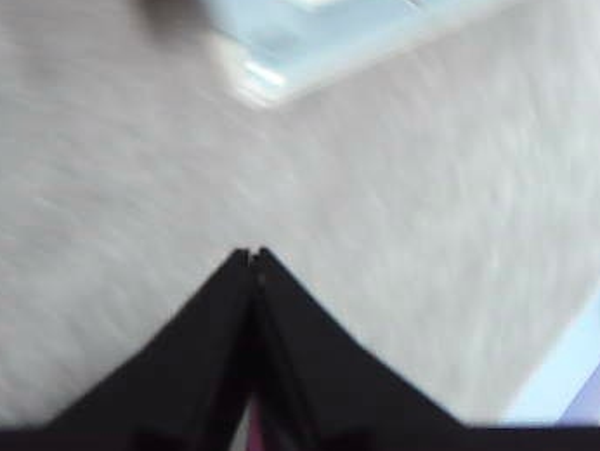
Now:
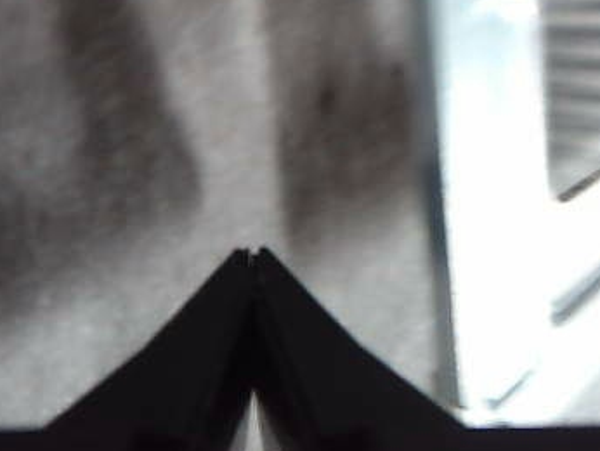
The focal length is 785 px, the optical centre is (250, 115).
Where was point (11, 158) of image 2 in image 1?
out of view
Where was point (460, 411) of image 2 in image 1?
[231, 44]
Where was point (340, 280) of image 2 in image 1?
[195, 56]
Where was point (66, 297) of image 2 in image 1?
out of view
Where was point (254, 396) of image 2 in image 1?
on the gripper
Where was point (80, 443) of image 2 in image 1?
on the gripper
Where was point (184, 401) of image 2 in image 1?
on the gripper
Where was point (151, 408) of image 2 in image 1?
on the gripper
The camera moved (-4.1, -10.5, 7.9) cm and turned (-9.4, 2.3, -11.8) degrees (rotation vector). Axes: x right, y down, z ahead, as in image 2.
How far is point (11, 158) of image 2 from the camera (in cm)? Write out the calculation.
Same point in image 1: out of view, so can't triangulate
Depth ~ 12.0 cm
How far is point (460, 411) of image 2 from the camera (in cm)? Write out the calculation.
Same point in image 1: (231, 44)
Lens distortion: small
Without the rotation = (231, 44) rotated by (9.4, -2.3, 11.8) degrees = (227, -94)
Shift in y = -94 - 411 = -505 px
Pixels from centre = -94 - 115 = -209 px
Depth = (focal length * move down - pixels from centre * move ahead) / shift = (785 * (-10.5) - (-209) * 7.9) / (-505) = (-8242.5 - (-1651.1)) / (-505) = -6591.4 / (-505) = 13.1 cm
